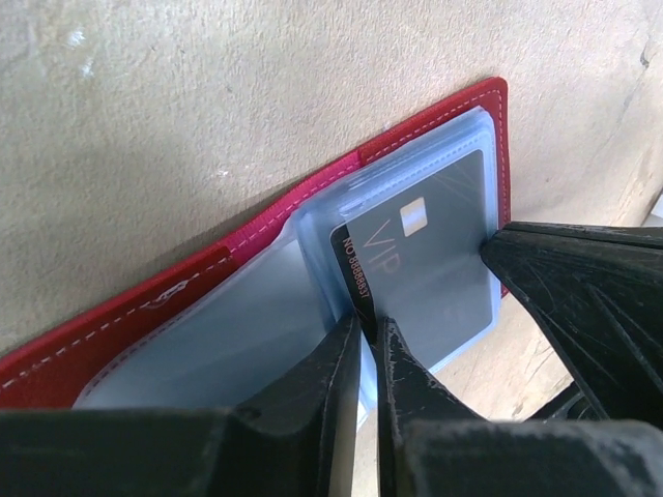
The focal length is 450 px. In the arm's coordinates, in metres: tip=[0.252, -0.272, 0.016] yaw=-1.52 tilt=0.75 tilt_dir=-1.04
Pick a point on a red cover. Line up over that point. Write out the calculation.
Red cover: at (39, 377)
Going straight down, the gripper lands at: (354, 313)
Error right in the image ≈ -0.083 m
Error up in the image ≈ 0.024 m (measured in the arm's xy plane; from this camera angle, the point appears below the landing spot)
Image right, in the arm's axes = (cos(yaw), sin(yaw)) = (cos(-1.52), sin(-1.52)) = (0.051, -0.999)
Image up, in the arm's axes = (-sin(yaw), cos(yaw)) = (0.999, 0.051)
Move = error right * image right + error up * image up = -0.083 * (0.051, -0.999) + 0.024 * (0.999, 0.051) = (0.020, 0.084) m
Target = tip + move = (0.252, -0.272) + (0.020, 0.084) = (0.272, -0.188) m
Distance to move = sqrt(0.020^2 + 0.084^2) = 0.086 m
Already lined up (within 0.02 m)? 0.086 >= 0.02, so no
